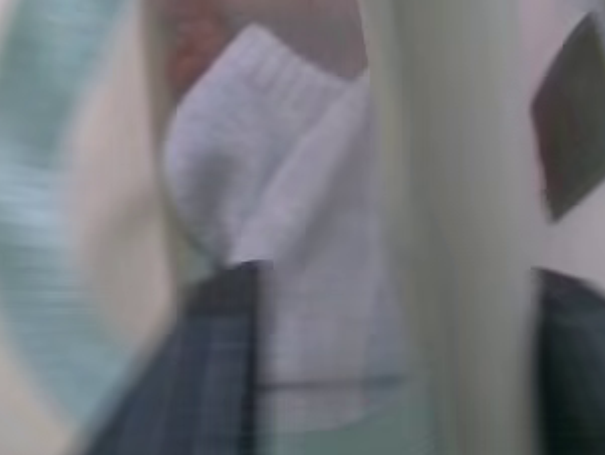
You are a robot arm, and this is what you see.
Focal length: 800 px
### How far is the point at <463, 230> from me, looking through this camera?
7.1 cm

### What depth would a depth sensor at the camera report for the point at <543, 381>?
6.9 cm

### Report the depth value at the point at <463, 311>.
7.0 cm

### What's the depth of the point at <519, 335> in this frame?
7.0 cm

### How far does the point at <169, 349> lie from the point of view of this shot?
7.2 cm

